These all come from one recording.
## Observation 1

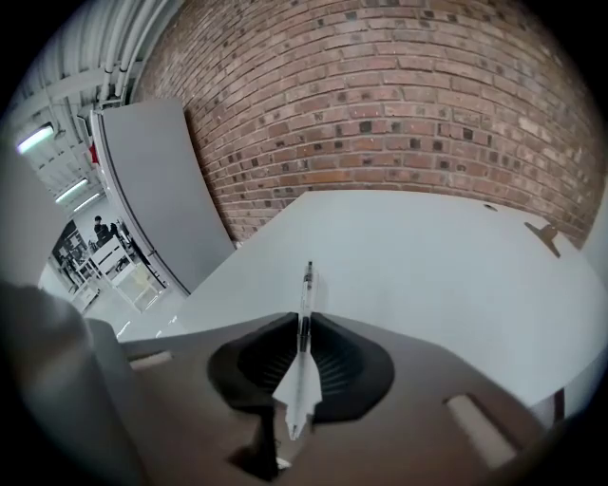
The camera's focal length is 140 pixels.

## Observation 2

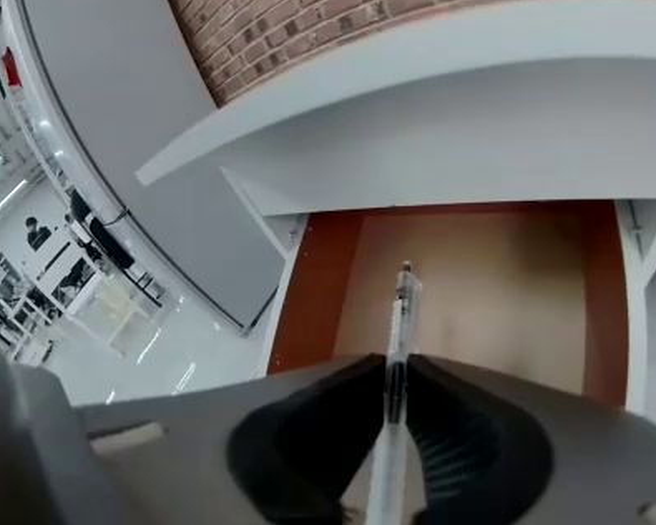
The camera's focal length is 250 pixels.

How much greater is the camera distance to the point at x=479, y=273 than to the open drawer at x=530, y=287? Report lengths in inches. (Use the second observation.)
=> 1.5 inches
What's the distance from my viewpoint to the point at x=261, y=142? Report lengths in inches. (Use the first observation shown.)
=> 23.5 inches
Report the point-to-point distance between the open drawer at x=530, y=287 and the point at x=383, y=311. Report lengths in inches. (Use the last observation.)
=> 6.7 inches
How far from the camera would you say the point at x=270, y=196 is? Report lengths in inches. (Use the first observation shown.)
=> 30.4 inches
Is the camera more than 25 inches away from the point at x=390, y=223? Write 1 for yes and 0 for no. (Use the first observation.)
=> 0
